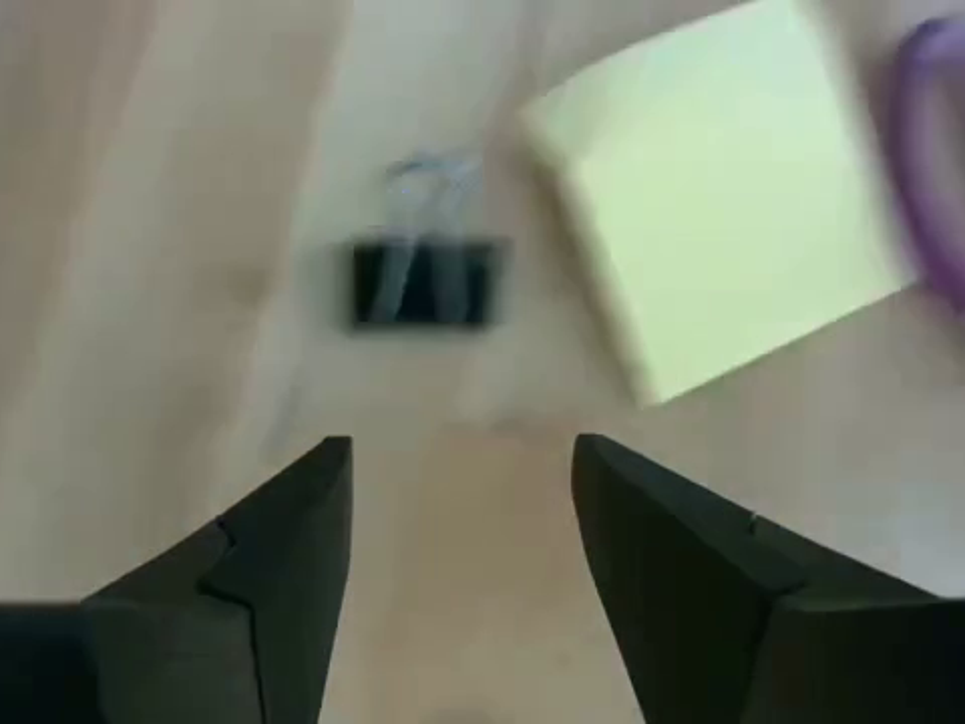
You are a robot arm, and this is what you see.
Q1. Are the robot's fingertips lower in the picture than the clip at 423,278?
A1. Yes.

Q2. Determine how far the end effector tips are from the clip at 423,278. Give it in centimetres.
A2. About 5.3 centimetres straight-line.

